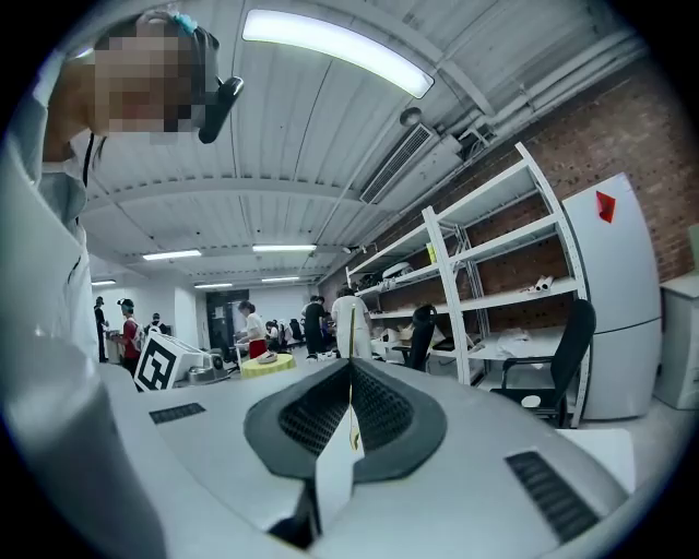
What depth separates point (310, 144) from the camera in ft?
4.807

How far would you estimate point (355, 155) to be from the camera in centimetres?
171.9

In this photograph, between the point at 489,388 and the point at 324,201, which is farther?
the point at 324,201

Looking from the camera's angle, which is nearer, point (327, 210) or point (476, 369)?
point (476, 369)

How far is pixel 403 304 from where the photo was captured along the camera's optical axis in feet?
9.014

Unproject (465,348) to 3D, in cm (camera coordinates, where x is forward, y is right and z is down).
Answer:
(119.3, 98.6, 62.3)

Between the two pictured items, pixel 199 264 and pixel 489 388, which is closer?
pixel 489 388

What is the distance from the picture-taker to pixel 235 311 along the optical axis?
17.695 feet

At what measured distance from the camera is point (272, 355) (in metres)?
1.667

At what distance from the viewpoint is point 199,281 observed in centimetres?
433.0

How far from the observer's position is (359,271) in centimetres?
289.3

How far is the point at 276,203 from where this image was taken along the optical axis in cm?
228.9

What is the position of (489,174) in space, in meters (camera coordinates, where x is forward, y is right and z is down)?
(1.331, 1.535, -1.145)

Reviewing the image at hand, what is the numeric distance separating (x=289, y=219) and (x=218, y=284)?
3.863 metres

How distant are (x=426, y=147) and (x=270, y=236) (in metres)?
3.128

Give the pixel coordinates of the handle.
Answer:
(351,406)

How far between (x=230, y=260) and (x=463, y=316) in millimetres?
5176

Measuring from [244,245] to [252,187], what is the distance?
204.2 cm
